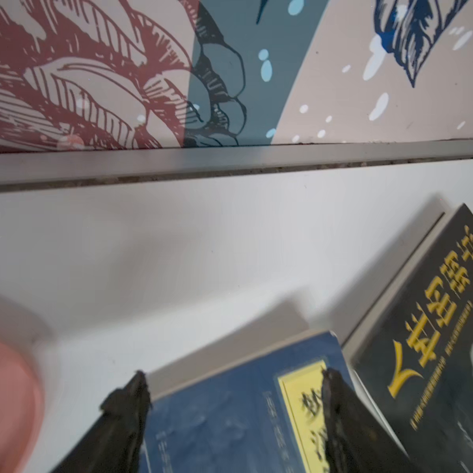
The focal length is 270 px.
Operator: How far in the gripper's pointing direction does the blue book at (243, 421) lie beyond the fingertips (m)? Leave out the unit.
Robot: 0.02
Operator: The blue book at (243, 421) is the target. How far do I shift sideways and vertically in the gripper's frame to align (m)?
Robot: right: 0.01, then down: 0.06
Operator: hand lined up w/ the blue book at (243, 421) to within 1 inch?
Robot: No.
